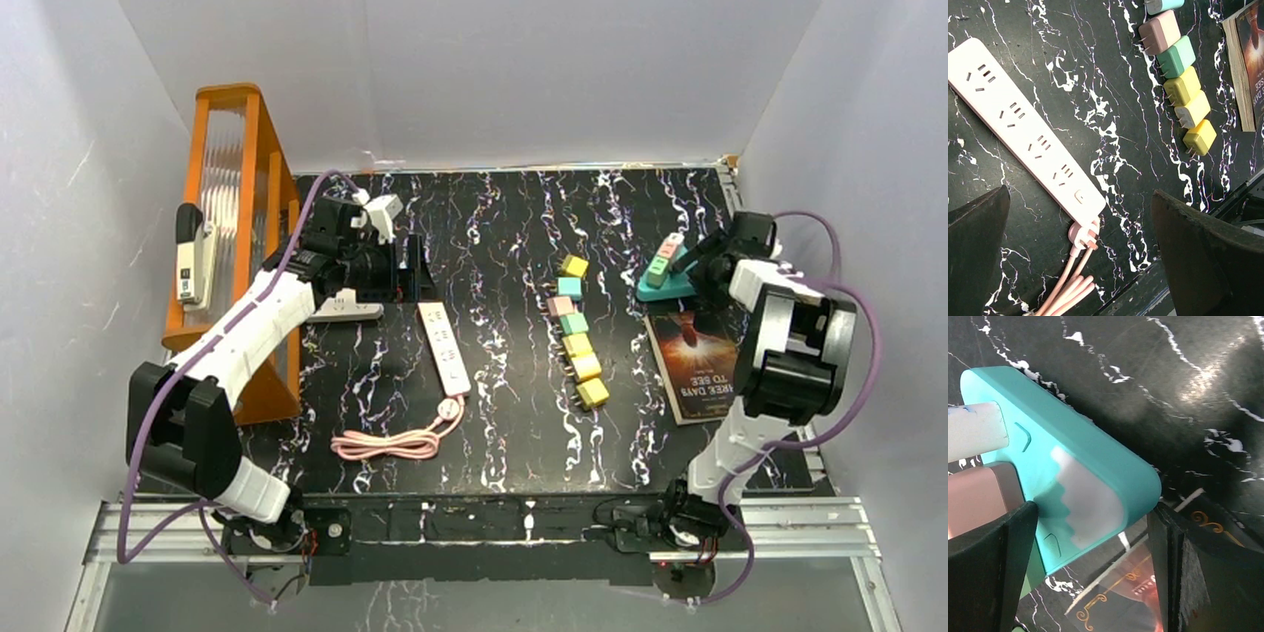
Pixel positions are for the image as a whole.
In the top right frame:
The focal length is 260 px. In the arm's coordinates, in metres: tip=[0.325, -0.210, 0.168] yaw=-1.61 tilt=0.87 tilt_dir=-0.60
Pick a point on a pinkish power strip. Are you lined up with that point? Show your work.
Pinkish power strip: at (1020, 128)
Going straight down, the gripper lands at: (1006, 156)
Error right in the image ≈ 0.008 m
Error up in the image ≈ 0.031 m
Image right, in the arm's axes = (cos(yaw), sin(yaw)) = (cos(-1.61), sin(-1.61)) = (-0.039, -0.999)
Image up, in the arm's axes = (-sin(yaw), cos(yaw)) = (0.999, -0.039)
Move = error right × image right + error up × image up = 0.008 × (-0.039, -0.999) + 0.031 × (0.999, -0.039) = (0.031, -0.009) m
New position = tip + move = (0.325, -0.210) + (0.031, -0.009) = (0.356, -0.219) m
Distance to move = √(0.031² + (-0.009)²) = 0.032 m
Lined up (within 0.02 m)? 0.032 ≥ 0.02, so no
